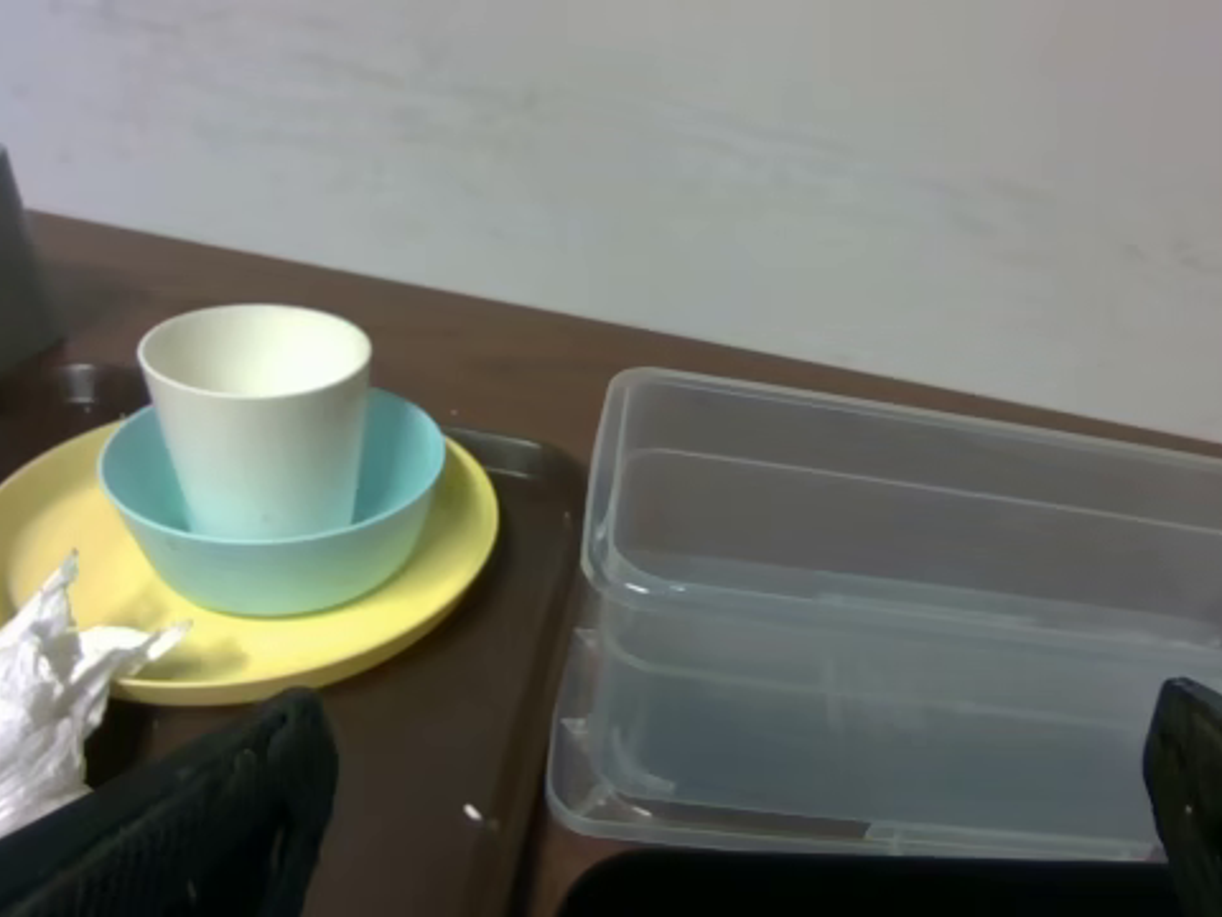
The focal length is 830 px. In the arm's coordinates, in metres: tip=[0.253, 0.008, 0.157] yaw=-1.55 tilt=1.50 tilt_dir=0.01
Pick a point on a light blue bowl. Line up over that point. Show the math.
Light blue bowl: at (276, 576)
Going straight down, the gripper lands: below the image
Gap right in the image ≈ -0.142 m
Gap up in the image ≈ 0.166 m
Image right, in the arm's axes = (cos(yaw), sin(yaw)) = (cos(-1.55), sin(-1.55)) = (0.021, -1.000)
Image up, in the arm's axes = (-sin(yaw), cos(yaw)) = (1.000, 0.021)
Move = gap right × image right + gap up × image up = -0.142 × (0.021, -1.000) + 0.166 × (1.000, 0.021) = (0.163, 0.145) m
Goal = tip + move = (0.253, 0.008) + (0.163, 0.145) = (0.416, 0.153) m
Distance to move = √(0.163² + 0.145²) = 0.218 m
Lined up to begin with (within 0.02 m)? 0.218 ≥ 0.02, so no
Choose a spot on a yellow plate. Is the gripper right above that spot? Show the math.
Yellow plate: at (49, 518)
Going straight down, the gripper lands: below the image
Gap right in the image ≈ -0.240 m
Gap up in the image ≈ 0.192 m
Image right, in the arm's axes = (cos(yaw), sin(yaw)) = (cos(-1.55), sin(-1.55)) = (0.021, -1.000)
Image up, in the arm's axes = (-sin(yaw), cos(yaw)) = (1.000, 0.021)
Move = gap right × image right + gap up × image up = -0.240 × (0.021, -1.000) + 0.192 × (1.000, 0.021) = (0.187, 0.244) m
Goal = tip + move = (0.253, 0.008) + (0.187, 0.244) = (0.440, 0.252) m
Distance to move = √(0.187² + 0.244²) = 0.307 m
Lined up (within 0.02 m)? 0.307 ≥ 0.02, so no
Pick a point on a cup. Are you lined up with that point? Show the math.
Cup: at (253, 368)
Going straight down, the gripper lands: below the image
Gap right in the image ≈ -0.172 m
Gap up in the image ≈ 0.224 m
Image right, in the arm's axes = (cos(yaw), sin(yaw)) = (cos(-1.55), sin(-1.55)) = (0.021, -1.000)
Image up, in the arm's axes = (-sin(yaw), cos(yaw)) = (1.000, 0.021)
Move = gap right × image right + gap up × image up = -0.172 × (0.021, -1.000) + 0.224 × (1.000, 0.021) = (0.220, 0.177) m
Goal = tip + move = (0.253, 0.008) + (0.220, 0.177) = (0.473, 0.185) m
Distance to move = √(0.220² + 0.177²) = 0.282 m
Lined up (within 0.02 m)? 0.282 ≥ 0.02, so no
